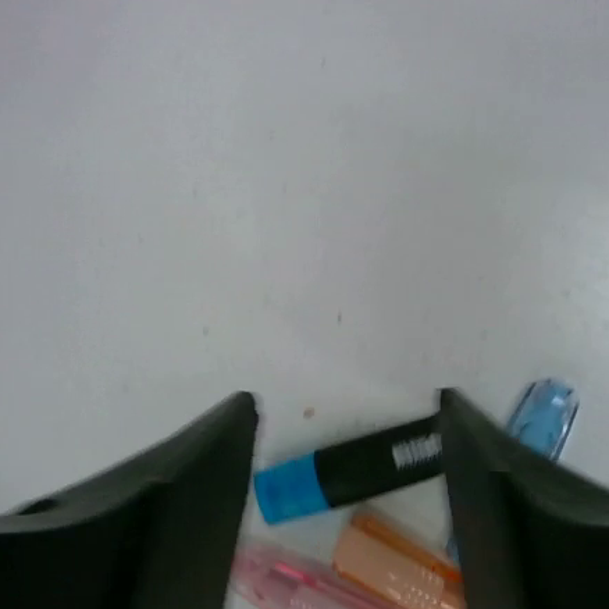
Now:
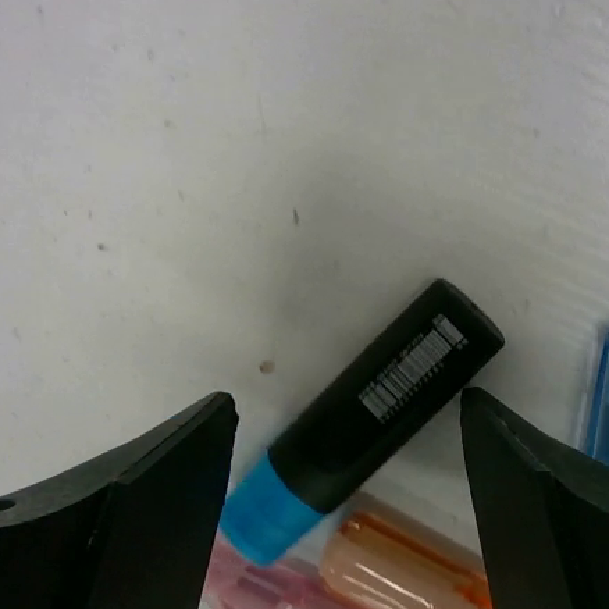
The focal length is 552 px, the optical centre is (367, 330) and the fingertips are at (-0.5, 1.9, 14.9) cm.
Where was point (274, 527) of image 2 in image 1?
[294, 503]
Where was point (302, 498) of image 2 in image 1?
[324, 490]
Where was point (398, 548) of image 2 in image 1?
[389, 537]
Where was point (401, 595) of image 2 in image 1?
[388, 572]
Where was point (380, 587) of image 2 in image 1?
[374, 566]
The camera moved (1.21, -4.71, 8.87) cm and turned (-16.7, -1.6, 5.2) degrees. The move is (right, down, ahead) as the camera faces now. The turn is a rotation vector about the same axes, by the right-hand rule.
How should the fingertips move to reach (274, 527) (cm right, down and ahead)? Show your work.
Match in image 1: (294, 503)
Lens distortion: small
Corrected for the turn = (294, 503) rotated by (16.7, 1.6, -5.2) degrees = (321, 342)
Parallax in y = 342 - 527 = -185 px
Pixels from centre = 342 - 330 = 12 px
Depth = (focal length · move down - pixels from centre · move ahead) / parallax = (552 · (-4.71) - 12 · 8.87) / (-185) = (-2599.92 - 106.44) / (-185) = -2706.36 / (-185) = 14.6 cm
Right of the camera = (x - centre x) · depth / focal length = (274 - 367) · 14.6 / 552 = -2.5 cm
Down from the camera = (y - centre y) · depth / focal length = (527 - 330) · 14.6 / 552 = 5.2 cm
Offset = (right, down, depth) - fingertips = (-2.5, 5.2, 14.6) - (-0.5, 1.9, 14.9) = (-2.0, 3.3, -0.3) cm
Is that point where the fingertips would close? no
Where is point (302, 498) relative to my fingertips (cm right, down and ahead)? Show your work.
Match in image 1: (324, 490)
Lens distortion: small
Corrected for the turn = (324, 490) rotated by (16.7, 1.6, -5.2) degrees = (348, 327)
Parallax in y = 327 - 498 = -171 px
Pixels from centre = 327 - 330 = -3 px
Depth = (focal length · move down - pixels from centre · move ahead) / parallax = (552 · (-4.71) - (-3) · 8.87) / (-171) = (-2599.92 - (-26.61)) / (-171) = -2573.31 / (-171) = 15.0 cm
Right of the camera = (x - centre x) · depth / focal length = (302 - 367) · 15.0 / 552 = -1.8 cm
Down from the camera = (y - centre y) · depth / focal length = (498 - 330) · 15.0 / 552 = 4.6 cm
Offset = (right, down, depth) - fingertips = (-1.8, 4.6, 15.0) - (-0.5, 1.9, 14.9) = (-1.3, 2.7, 0.1) cm
Is that point where the fingertips would close? maybe
